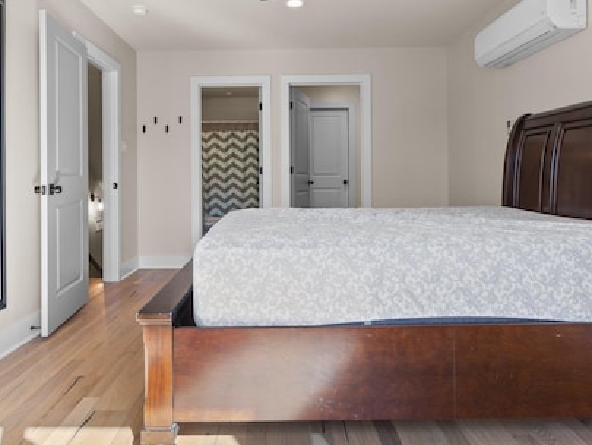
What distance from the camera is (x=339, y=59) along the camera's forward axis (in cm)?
466

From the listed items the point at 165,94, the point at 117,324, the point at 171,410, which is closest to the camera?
the point at 171,410

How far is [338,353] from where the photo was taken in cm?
151

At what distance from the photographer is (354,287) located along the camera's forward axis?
1536mm

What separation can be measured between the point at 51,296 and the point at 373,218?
2018 mm

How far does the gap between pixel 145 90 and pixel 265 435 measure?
13.1 feet

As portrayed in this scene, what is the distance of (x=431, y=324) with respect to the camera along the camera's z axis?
61.3 inches

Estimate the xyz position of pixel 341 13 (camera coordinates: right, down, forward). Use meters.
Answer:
(0.37, -1.72, 3.61)

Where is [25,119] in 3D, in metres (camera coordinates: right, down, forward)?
(-1.64, -0.62, 2.58)

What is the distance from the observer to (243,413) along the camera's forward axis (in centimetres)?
151

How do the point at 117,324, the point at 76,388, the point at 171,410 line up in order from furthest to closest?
the point at 117,324
the point at 76,388
the point at 171,410

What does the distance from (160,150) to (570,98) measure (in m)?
3.70

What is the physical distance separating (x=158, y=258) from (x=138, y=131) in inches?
54.6

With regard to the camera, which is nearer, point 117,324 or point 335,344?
point 335,344

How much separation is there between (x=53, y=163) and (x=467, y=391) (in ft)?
8.48

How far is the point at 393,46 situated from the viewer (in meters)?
4.61

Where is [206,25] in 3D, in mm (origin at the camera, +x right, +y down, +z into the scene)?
(-791, -1740, 3805)

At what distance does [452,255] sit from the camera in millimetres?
1563

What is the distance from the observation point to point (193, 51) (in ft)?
15.0

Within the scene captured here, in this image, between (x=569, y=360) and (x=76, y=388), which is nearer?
(x=569, y=360)

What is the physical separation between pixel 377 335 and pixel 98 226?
4099 mm

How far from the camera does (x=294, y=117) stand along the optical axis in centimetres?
486

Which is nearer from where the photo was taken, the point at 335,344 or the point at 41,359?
the point at 335,344
